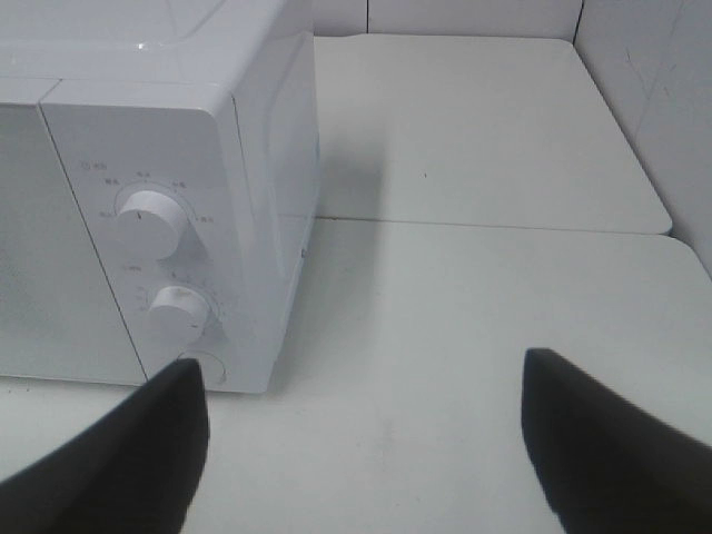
Find the depth of the spot at (22, 175). A rough figure will do. 29 centimetres
For this photo, is the spot at (28, 107) or the spot at (395, 368) closer to the camera? the spot at (28, 107)
Work out how far the spot at (177, 87) is from the camera's viewpoint. A rough figure will do. 27 centimetres
Where along the depth axis is the spot at (478, 332), counting from the camera? A rough figure will do. 48 centimetres
Estimate the distance that separates the spot at (478, 332) and the spot at (28, 107). A rough figure will do. 36 centimetres
